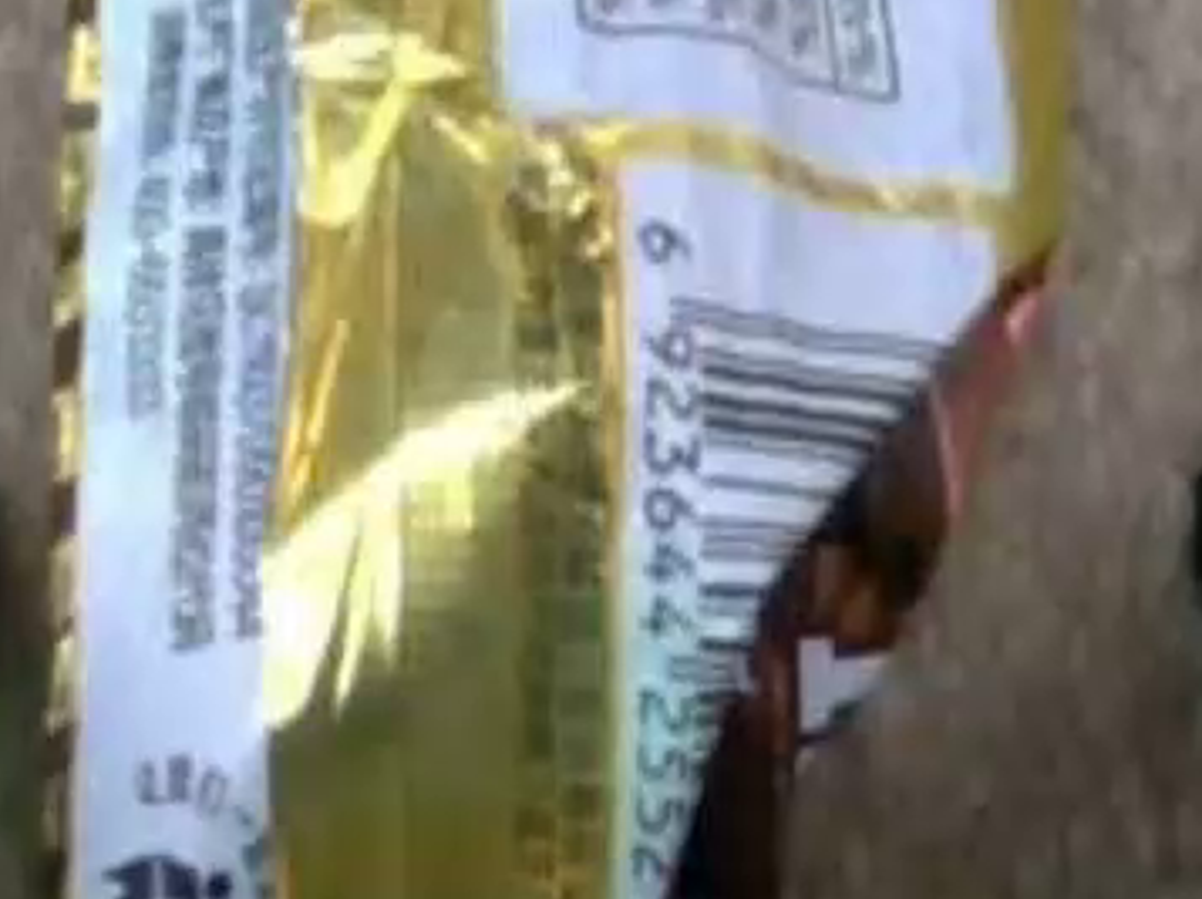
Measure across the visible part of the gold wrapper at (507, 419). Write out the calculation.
Physical size ≈ 6.1 cm
Edge pixels: (57, 413), (976, 426)
Apparent size = √((976 - 57)² + (426 - 413)²) = 919 px
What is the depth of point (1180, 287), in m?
0.122
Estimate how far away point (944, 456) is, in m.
0.112
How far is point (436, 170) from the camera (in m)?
0.096
